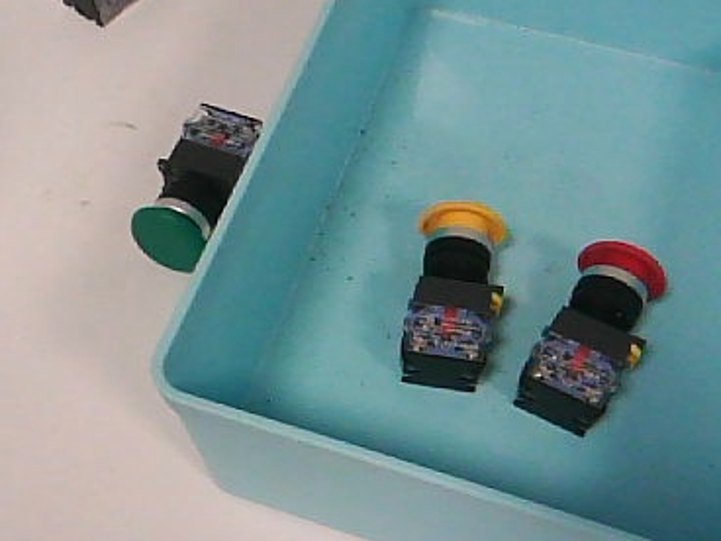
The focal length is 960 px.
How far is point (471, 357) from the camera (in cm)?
39.1
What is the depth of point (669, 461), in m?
0.40
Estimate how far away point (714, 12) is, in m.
0.47
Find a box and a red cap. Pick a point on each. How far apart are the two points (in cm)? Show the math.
Box: pixel (716, 108), depth ≈ 48.7 cm
Red cap: pixel (624, 255), depth ≈ 40.7 cm
Difference across the image ≈ 11.1 cm
Depth difference = 48.7 − 40.7 = 8.0 cm
Straight-line distance = √(difference across the image² + depth difference²) = √(11.1² + 8.0²) = 13.7 cm
